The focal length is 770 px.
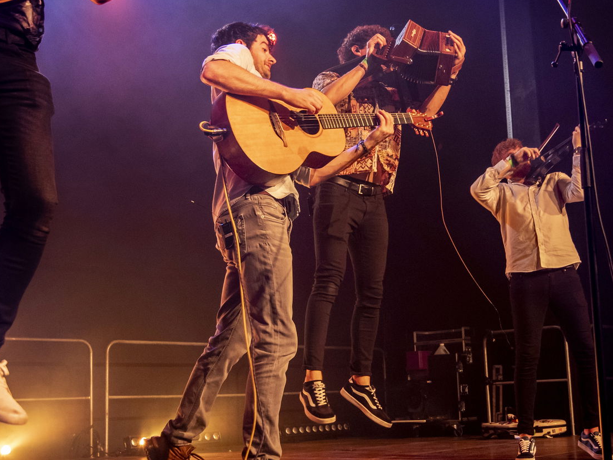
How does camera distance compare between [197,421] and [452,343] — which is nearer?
[197,421]

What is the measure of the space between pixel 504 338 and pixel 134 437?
4021 millimetres

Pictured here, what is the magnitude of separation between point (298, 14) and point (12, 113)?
6594 mm

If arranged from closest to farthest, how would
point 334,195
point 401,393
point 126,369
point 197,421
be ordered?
1. point 197,421
2. point 334,195
3. point 126,369
4. point 401,393

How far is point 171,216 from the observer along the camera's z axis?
796cm

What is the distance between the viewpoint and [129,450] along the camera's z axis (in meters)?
7.32

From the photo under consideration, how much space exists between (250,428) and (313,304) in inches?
67.9

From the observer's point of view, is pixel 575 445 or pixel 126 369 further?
pixel 126 369

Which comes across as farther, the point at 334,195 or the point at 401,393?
the point at 401,393

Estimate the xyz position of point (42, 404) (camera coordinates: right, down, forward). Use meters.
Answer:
(-2.33, 1.54, 6.94)

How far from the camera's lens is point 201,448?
24.9 feet

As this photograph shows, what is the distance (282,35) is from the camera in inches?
327

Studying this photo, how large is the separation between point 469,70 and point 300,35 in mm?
2060

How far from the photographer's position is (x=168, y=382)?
25.8 feet

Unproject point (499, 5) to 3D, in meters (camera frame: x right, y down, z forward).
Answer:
(2.30, -2.68, 9.05)

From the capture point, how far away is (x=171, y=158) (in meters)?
7.88

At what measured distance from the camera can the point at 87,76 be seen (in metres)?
7.26

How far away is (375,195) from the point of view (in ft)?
15.1

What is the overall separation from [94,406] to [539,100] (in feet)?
19.0

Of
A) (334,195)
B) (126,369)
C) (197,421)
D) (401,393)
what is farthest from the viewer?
(401,393)

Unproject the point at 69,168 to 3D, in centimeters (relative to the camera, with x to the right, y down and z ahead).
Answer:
(-216, -56, 719)

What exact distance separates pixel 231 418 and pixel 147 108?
10.9 feet

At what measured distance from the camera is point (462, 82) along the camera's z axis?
8853mm
